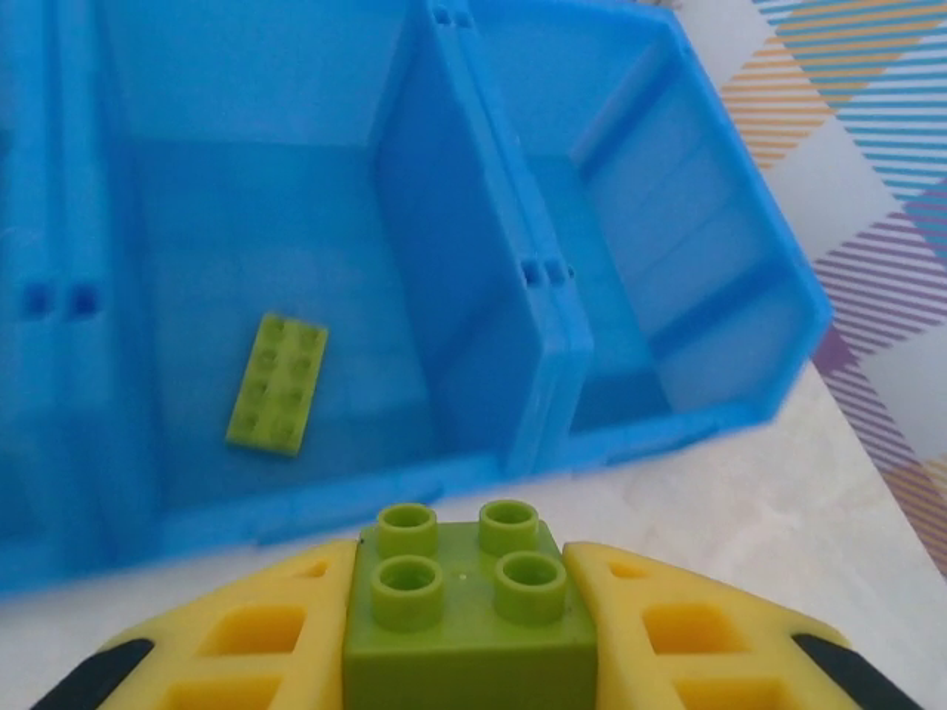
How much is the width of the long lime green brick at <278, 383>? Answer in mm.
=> ~33 mm
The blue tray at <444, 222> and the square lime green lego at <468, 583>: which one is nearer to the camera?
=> the square lime green lego
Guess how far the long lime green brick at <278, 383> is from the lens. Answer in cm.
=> ~26.5 cm
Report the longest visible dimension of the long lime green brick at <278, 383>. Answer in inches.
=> ~2.5 in
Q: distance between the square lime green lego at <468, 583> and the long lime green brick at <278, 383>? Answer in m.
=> ~0.206 m
